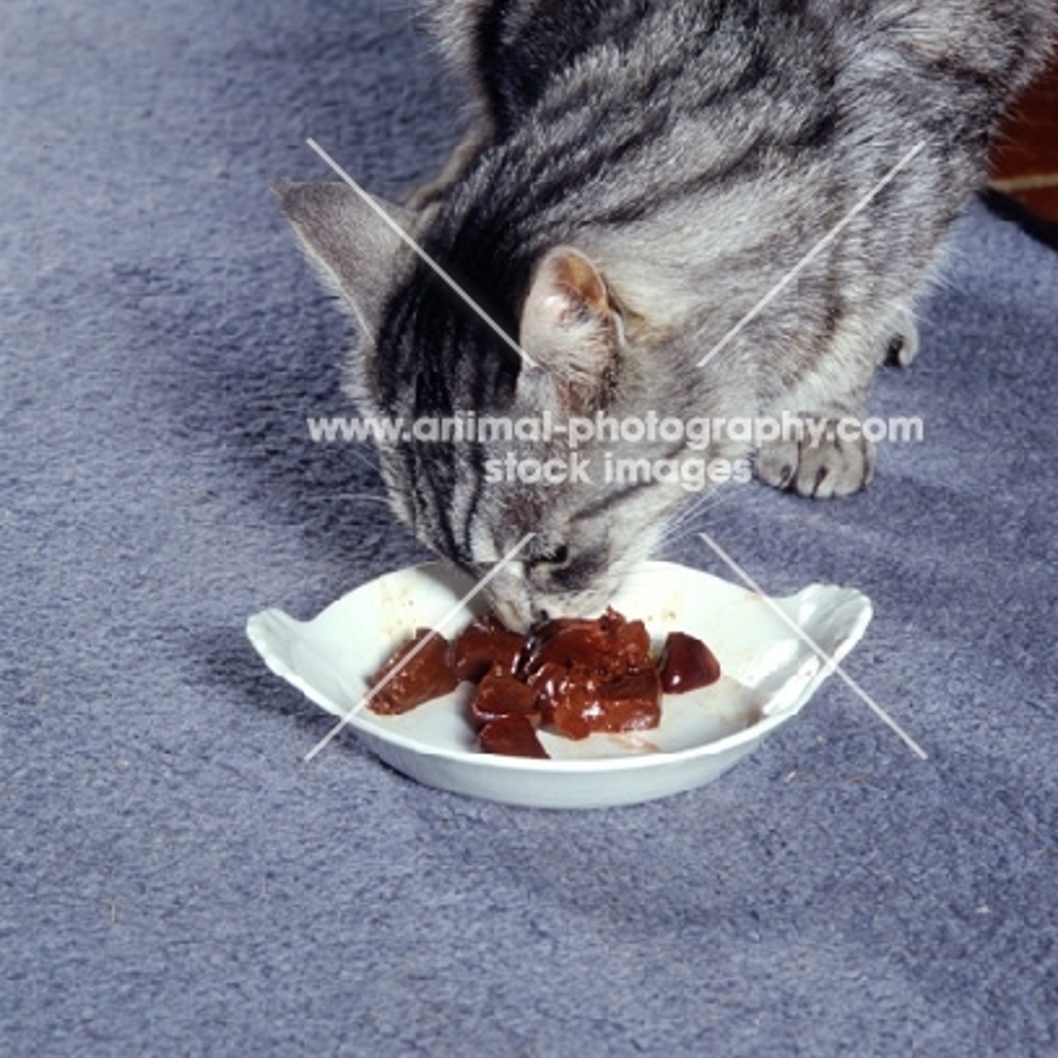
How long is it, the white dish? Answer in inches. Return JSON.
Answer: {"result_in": 7.2}
